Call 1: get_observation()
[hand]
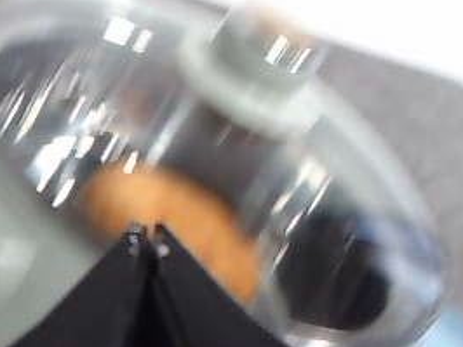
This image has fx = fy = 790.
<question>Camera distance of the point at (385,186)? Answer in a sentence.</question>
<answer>The point at (385,186) sits about 16.8 inches away.</answer>
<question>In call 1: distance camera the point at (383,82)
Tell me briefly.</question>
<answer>41.5 inches.</answer>
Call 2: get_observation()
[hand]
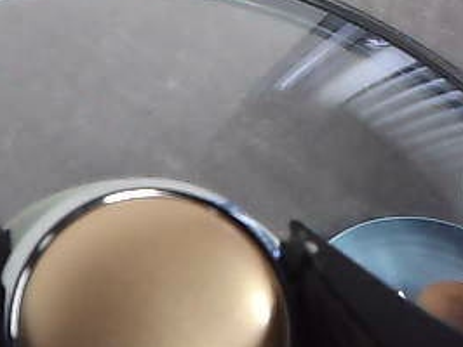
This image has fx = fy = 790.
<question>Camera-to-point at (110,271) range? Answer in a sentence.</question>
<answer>It's roughly 4.2 inches from the lens.</answer>
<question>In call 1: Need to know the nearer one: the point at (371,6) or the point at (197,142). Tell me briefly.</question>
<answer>the point at (197,142)</answer>
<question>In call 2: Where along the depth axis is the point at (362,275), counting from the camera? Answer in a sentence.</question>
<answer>It's 4.5 inches away.</answer>
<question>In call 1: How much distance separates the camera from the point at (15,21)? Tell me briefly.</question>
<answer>Roughly 13.9 inches from the viewpoint.</answer>
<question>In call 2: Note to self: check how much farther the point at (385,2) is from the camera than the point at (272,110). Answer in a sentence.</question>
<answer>The point at (385,2) is 21.9 inches farther back.</answer>
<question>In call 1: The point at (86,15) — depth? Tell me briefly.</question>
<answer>Roughly 15.9 inches from the viewpoint.</answer>
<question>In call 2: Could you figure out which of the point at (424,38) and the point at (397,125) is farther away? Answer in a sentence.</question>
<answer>The point at (424,38) is further.</answer>
